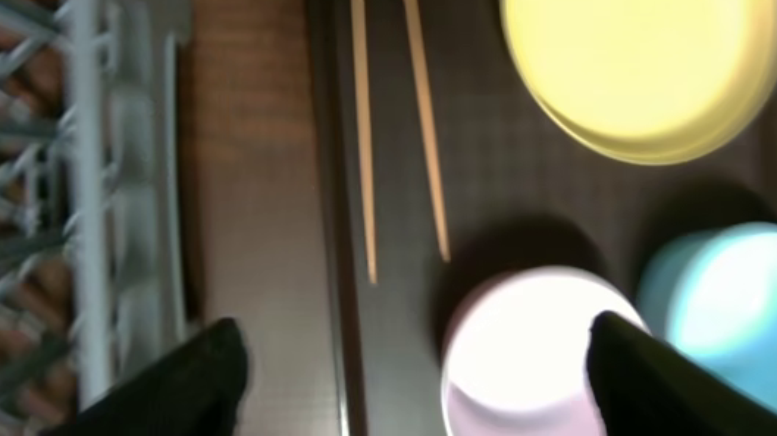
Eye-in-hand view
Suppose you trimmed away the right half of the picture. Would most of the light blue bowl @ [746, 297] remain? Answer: No.
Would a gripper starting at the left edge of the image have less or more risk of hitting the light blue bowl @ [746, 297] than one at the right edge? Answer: Less.
